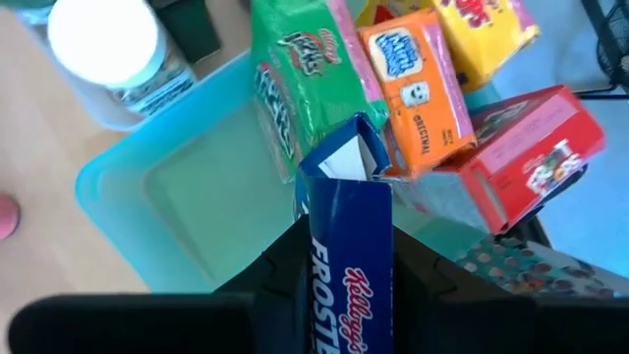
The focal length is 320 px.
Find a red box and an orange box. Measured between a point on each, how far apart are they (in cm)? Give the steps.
Red box: pixel (541, 137), depth ≈ 15.0 cm
Orange box: pixel (428, 132), depth ≈ 14.4 cm
Difference in the image plane ≈ 5.6 cm
Depth difference = 15.0 − 14.4 = 0.6 cm
Distance = √(difference in the image plane² + depth difference²) = √(5.6² + 0.6²) = 5.6 cm
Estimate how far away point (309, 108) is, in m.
0.131
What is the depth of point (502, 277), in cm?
19.8
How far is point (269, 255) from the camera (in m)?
0.074
